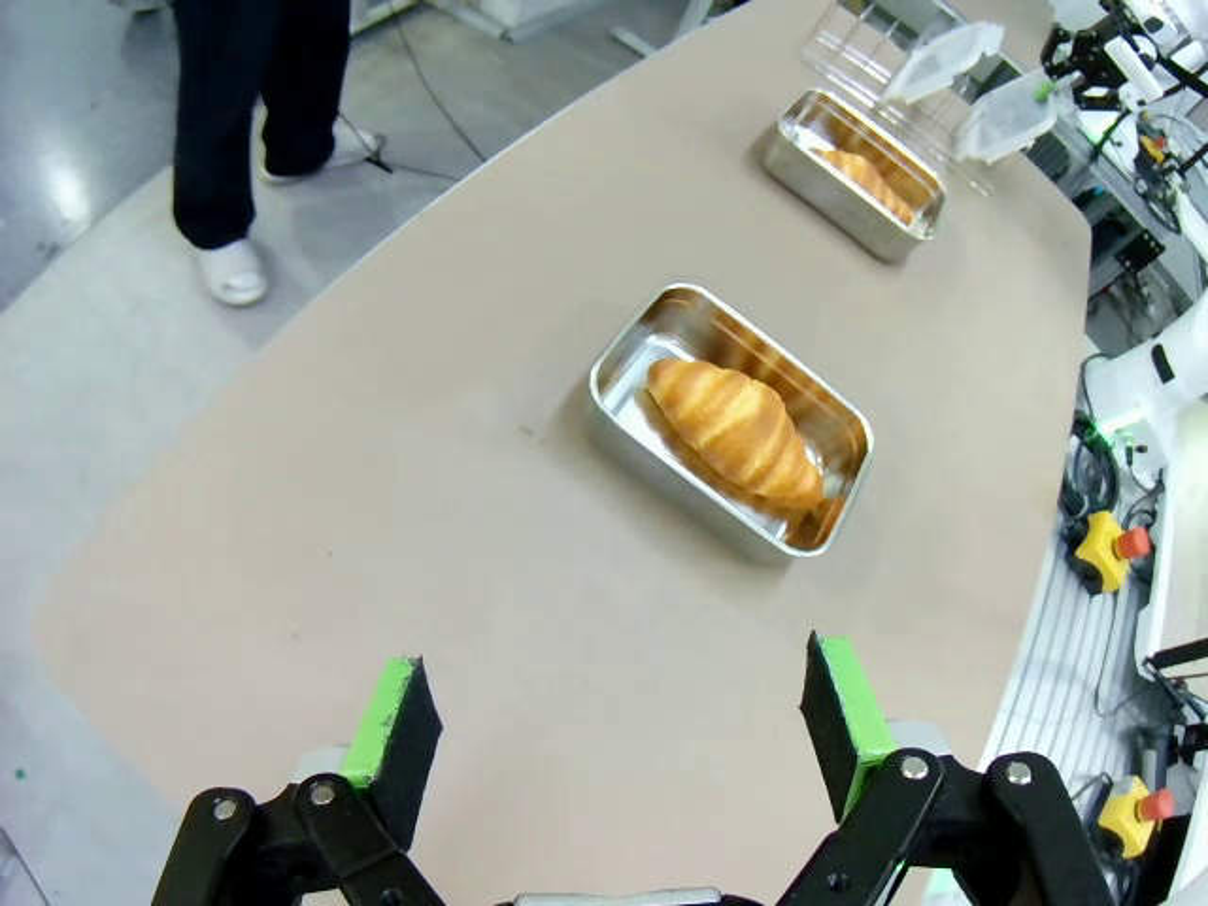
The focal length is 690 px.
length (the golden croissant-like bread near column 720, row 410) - 140 millimeters
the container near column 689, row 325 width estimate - 126 millimeters
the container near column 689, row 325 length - 190 millimeters
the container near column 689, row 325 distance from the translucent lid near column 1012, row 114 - 580 millimeters
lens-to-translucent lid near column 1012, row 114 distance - 654 millimeters
